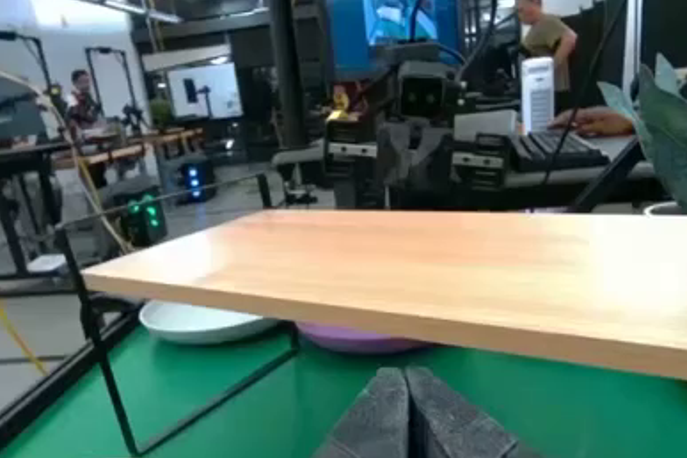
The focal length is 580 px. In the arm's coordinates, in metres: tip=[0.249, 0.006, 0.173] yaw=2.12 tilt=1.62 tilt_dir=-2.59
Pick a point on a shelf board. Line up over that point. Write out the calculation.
Shelf board: pixel (638, 295)
Going straight down, the gripper lands: below the picture
Gap right in the picture ≈ 0.103 m
Gap up in the picture ≈ 0.128 m
Picture right, in the arm's axes = (cos(yaw), sin(yaw)) = (cos(2.12), sin(2.12)) = (-0.522, 0.853)
Picture up, in the arm's axes = (-sin(yaw), cos(yaw)) = (-0.853, -0.522)
Move = gap right × picture right + gap up × picture up = 0.103 × (-0.522, 0.853) + 0.128 × (-0.853, -0.522) = (-0.163, 0.021) m
Goal = tip + move = (0.249, 0.006) + (-0.163, 0.021) = (0.086, 0.027) m
Distance to move = √((-0.163)² + 0.021²) = 0.164 m
Already lined up (within 0.02 m)? 0.164 ≥ 0.02, so no
